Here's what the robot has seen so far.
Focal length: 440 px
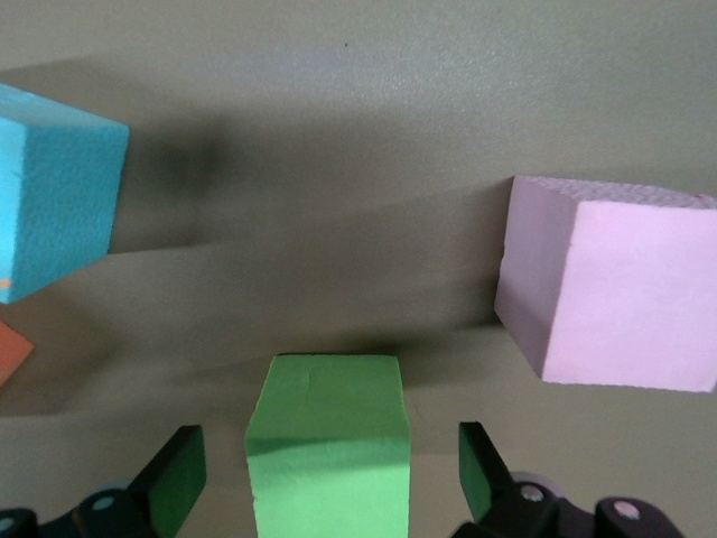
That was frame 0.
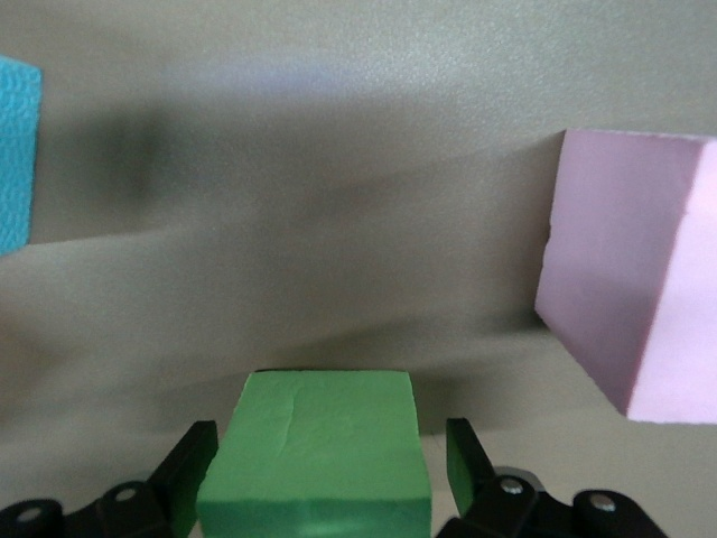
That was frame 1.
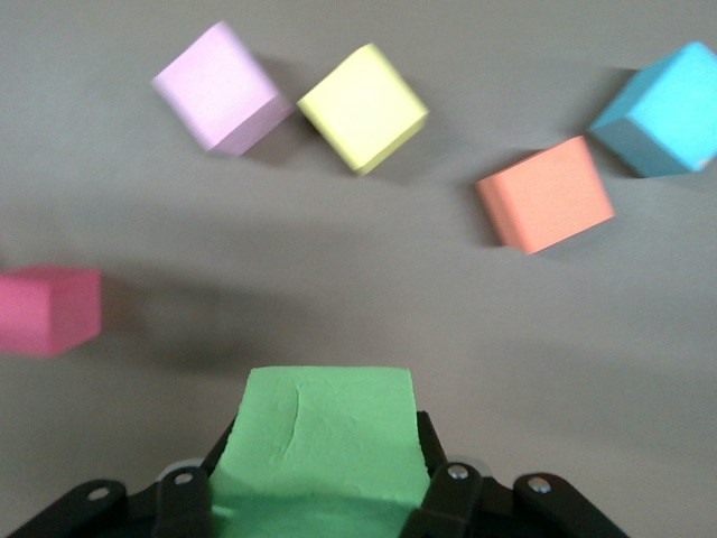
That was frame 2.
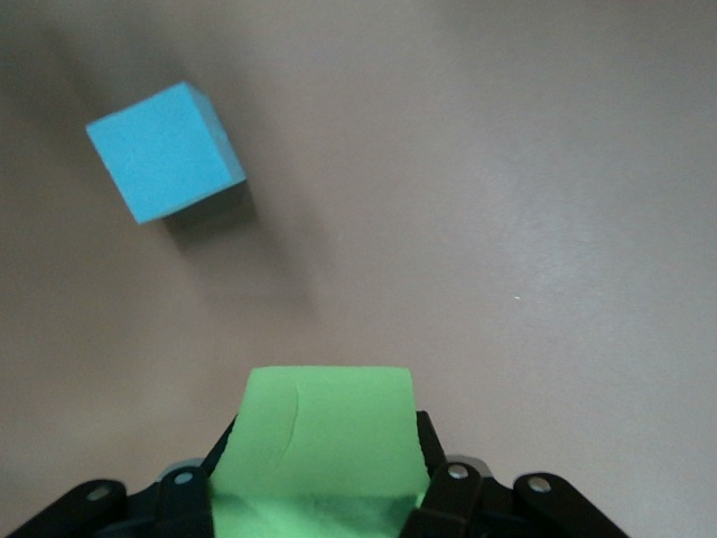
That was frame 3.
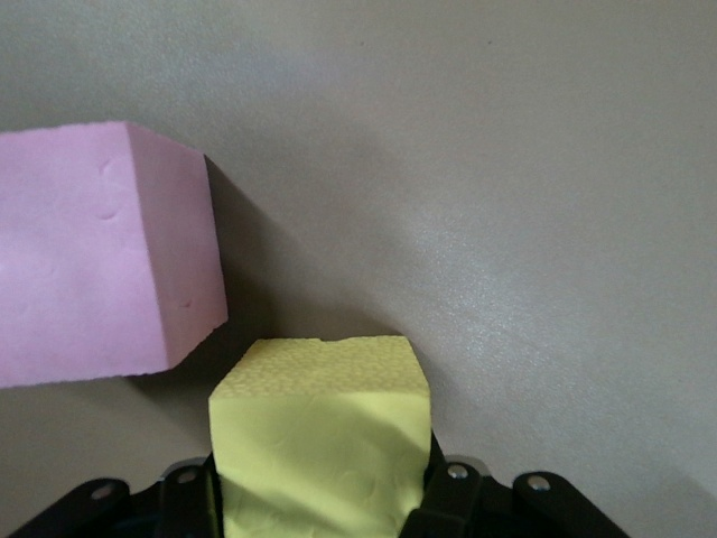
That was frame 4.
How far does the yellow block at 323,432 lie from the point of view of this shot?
about 116 millimetres

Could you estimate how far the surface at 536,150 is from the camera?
about 166 millimetres

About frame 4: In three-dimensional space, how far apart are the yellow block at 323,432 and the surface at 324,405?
about 7 millimetres

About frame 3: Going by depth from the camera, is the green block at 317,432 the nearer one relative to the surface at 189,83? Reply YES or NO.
YES

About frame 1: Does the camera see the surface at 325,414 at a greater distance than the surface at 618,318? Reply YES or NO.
YES

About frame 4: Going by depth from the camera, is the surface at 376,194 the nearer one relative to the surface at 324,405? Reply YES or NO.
NO

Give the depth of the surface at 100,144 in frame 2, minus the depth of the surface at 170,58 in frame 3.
81 millimetres

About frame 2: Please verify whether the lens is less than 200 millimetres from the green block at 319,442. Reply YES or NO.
YES

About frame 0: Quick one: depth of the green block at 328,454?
about 154 millimetres

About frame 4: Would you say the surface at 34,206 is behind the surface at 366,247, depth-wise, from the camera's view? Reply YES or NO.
NO

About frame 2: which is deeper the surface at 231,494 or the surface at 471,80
the surface at 471,80

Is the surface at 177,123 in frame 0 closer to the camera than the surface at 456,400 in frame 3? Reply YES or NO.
YES

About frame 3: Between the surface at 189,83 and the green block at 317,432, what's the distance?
about 261 millimetres

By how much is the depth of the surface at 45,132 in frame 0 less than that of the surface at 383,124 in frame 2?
166 millimetres

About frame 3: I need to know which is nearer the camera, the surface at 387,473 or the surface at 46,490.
the surface at 387,473

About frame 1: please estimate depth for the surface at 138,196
about 141 millimetres

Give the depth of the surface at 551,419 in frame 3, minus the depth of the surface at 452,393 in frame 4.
177 millimetres

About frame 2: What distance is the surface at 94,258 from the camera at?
about 385 millimetres

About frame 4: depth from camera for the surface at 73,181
about 105 millimetres

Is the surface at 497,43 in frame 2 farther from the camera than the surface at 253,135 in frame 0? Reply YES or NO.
YES

